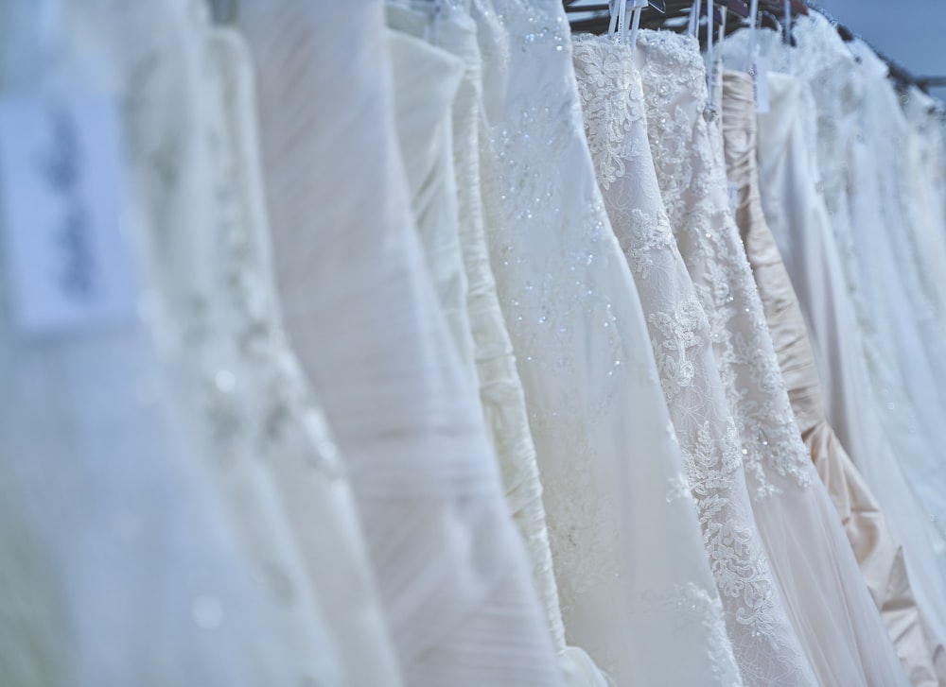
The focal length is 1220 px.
* **length of the white tag at 761,83:** 0.09 metres
